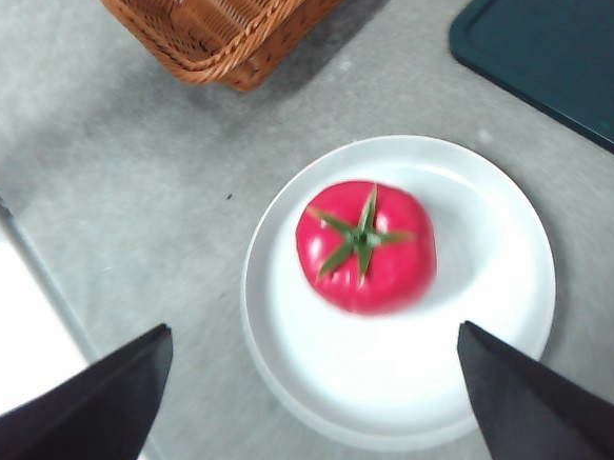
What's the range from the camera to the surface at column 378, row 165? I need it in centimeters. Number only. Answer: 32.0
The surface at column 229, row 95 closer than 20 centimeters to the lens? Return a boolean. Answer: False
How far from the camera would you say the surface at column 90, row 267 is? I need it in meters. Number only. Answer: 0.385
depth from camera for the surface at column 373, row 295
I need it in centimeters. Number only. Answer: 24.7
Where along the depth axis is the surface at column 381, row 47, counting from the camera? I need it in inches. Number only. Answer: 14.2
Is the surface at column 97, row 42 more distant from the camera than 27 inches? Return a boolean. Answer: False
